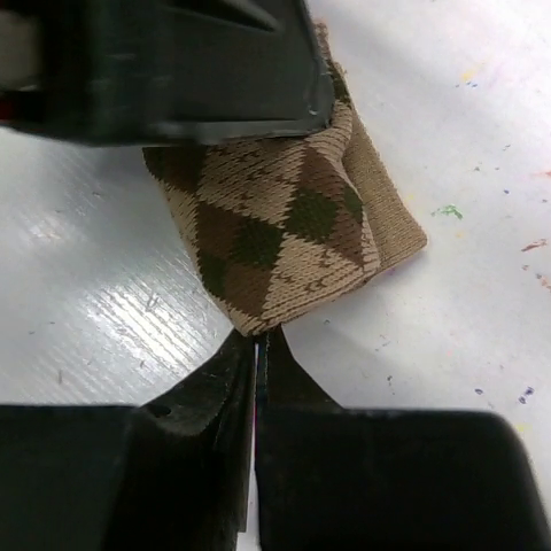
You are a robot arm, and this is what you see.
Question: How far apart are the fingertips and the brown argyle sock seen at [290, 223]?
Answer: 0.045 meters

